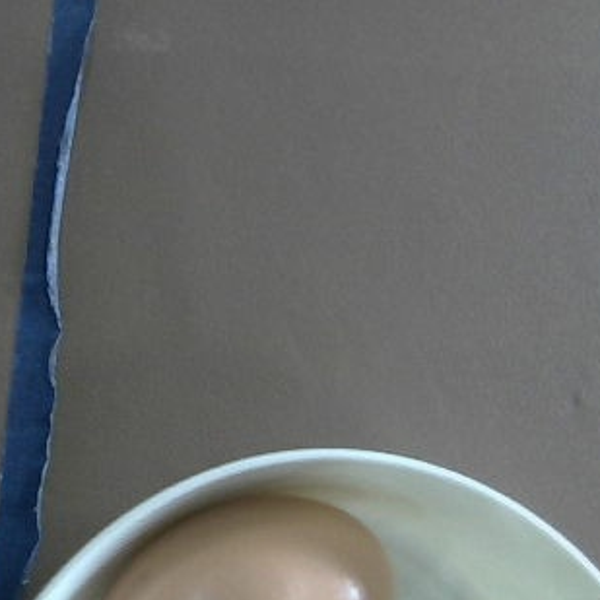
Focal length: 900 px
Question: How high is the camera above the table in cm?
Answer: 20.2cm

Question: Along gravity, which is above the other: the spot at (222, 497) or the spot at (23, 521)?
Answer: The spot at (222, 497)

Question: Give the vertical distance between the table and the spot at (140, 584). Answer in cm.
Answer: 3.2cm

